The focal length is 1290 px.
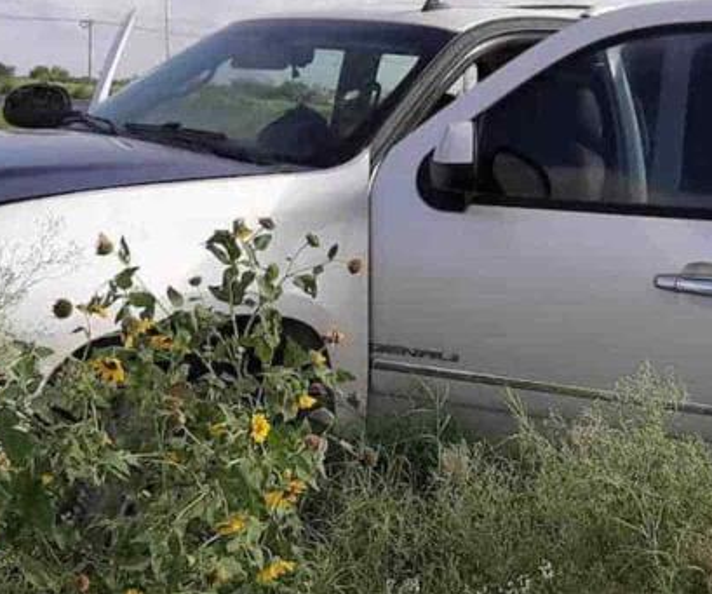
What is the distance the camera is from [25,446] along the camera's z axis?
2531 mm

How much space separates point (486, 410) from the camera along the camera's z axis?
4126 millimetres

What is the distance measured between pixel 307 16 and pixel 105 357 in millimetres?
2599

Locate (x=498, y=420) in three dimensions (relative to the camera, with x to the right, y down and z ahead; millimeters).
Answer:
(453, 393, 4116)

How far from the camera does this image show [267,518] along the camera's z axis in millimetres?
2839

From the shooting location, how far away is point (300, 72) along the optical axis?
465 centimetres

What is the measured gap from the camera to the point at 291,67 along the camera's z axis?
469 cm

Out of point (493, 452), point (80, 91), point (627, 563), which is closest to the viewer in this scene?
point (627, 563)

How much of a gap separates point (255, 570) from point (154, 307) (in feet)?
2.13

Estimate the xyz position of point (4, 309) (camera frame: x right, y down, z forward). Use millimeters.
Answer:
(-866, 30, 3146)

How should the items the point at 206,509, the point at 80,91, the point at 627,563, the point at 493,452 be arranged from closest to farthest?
the point at 206,509 → the point at 627,563 → the point at 493,452 → the point at 80,91

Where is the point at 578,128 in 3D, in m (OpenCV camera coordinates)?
(0.70, -0.53, 4.11)

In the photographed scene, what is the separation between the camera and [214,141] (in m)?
4.37

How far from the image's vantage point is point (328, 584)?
3.03 metres

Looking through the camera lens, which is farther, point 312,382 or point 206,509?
point 312,382

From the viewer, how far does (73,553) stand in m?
2.84

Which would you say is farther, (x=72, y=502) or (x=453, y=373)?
(x=453, y=373)

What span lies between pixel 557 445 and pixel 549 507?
1.89 ft

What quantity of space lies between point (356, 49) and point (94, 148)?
1.10 metres

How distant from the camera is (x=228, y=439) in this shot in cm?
273

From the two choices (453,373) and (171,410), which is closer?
(171,410)

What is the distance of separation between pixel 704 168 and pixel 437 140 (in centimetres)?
82

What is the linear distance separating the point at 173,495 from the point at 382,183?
65.5 inches
